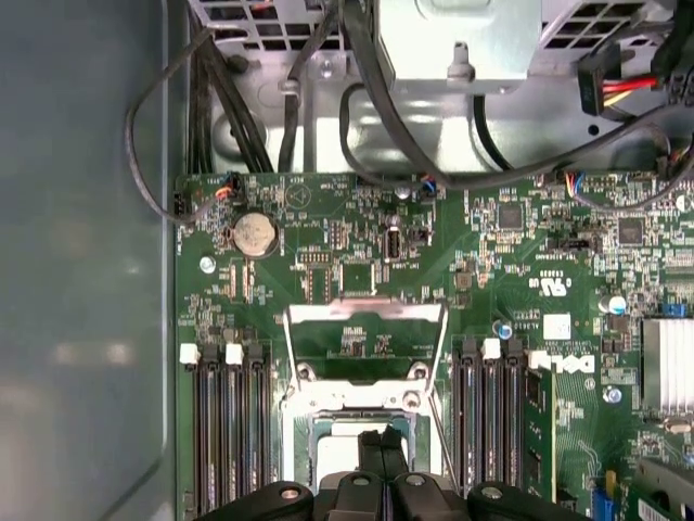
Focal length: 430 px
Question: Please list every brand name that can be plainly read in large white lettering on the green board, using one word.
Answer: Dell

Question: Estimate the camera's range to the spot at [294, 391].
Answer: Depth: 8.0 inches.

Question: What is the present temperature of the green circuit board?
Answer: The temperature of the green circuit board cannot be determined from the photo.

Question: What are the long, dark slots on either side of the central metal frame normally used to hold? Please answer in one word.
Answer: Memory

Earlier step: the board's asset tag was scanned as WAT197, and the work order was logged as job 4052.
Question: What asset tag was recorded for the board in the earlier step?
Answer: The asset tag recorded for the board was WAT197.

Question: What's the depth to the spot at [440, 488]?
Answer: Around 4.0 inches.

